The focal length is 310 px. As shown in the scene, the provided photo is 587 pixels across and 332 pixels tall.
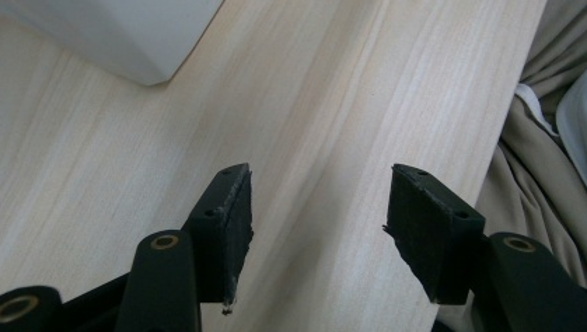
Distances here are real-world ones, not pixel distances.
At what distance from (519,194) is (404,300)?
159mm

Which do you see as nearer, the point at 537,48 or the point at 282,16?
the point at 282,16

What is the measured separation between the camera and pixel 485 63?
0.164m

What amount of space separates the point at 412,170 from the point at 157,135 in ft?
0.394

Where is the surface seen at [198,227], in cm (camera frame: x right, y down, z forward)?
(-2.2, 1.4, 7.1)

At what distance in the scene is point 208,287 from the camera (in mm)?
74

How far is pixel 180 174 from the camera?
0.150 meters

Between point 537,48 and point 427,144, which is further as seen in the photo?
point 537,48

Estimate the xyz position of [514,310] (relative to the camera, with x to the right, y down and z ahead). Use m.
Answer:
(0.039, 0.025, 0.052)

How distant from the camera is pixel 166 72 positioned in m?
0.136

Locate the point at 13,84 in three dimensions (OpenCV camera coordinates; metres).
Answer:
(-0.139, -0.040, 0.150)

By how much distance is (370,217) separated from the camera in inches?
5.99

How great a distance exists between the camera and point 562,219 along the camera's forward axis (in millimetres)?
232

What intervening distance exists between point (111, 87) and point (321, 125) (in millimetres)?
108

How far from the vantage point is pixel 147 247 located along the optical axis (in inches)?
2.56

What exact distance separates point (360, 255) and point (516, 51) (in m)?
0.140

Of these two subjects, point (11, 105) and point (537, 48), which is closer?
point (11, 105)

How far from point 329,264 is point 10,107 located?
0.175 m

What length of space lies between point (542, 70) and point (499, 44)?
154 millimetres

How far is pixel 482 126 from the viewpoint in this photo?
16.0 centimetres

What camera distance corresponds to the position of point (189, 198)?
0.149 meters
